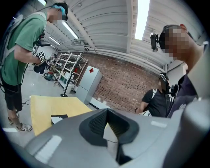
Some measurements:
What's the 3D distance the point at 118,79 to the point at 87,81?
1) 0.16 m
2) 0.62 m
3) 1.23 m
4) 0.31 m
3
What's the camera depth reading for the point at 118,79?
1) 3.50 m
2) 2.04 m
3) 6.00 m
2
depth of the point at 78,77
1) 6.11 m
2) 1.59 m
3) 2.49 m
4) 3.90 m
3
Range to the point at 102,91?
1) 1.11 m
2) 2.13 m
2
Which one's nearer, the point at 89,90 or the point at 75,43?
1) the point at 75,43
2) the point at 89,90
2
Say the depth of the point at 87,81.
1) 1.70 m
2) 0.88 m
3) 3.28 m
1
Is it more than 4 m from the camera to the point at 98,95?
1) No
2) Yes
1
